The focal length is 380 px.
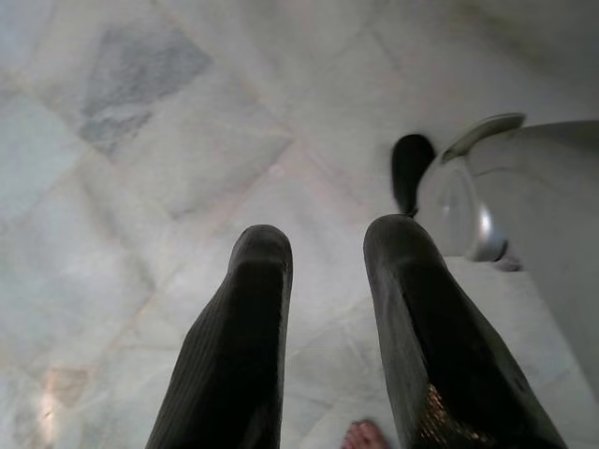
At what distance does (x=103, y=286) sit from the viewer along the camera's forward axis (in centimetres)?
66.9

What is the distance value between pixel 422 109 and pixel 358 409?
51.2cm

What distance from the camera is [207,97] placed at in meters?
0.591

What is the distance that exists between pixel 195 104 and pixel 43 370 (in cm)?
58.7

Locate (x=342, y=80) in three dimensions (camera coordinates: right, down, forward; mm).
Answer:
(62, -216, 568)

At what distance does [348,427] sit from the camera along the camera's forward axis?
66.1 cm

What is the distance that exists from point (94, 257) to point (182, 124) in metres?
0.287

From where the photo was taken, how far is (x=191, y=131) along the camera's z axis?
1.979ft

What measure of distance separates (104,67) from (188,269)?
0.355m

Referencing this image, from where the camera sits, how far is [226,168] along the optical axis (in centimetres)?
60.9

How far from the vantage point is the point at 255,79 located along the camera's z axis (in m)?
0.579

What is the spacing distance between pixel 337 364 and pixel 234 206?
0.322 metres

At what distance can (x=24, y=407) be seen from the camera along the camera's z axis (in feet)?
2.418

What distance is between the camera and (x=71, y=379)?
71.1cm

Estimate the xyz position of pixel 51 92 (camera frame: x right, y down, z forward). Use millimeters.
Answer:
(-412, -217, 615)

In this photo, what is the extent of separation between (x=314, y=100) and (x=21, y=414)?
82.7 centimetres

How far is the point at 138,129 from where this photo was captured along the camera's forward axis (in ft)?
2.005

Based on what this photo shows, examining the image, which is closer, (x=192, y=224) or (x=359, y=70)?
(x=359, y=70)

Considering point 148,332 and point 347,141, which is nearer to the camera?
point 347,141

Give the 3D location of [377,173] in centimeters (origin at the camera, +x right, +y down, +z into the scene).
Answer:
(12.0, -7.8, 58.9)
